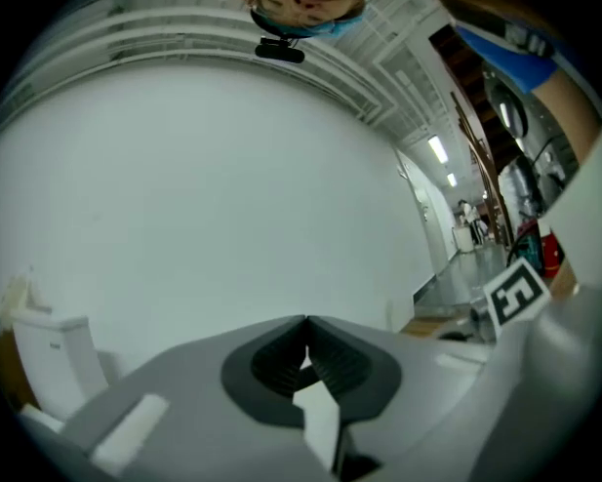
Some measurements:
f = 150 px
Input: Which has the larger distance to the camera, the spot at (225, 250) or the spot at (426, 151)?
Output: The spot at (426, 151).
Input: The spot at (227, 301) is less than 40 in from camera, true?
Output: Yes.
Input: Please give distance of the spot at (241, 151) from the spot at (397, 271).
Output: 51.0 in.
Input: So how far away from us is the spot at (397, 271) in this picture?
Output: 39.8 in.
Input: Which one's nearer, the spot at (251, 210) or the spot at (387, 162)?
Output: The spot at (251, 210).
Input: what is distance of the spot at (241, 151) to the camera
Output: 24.6 in.
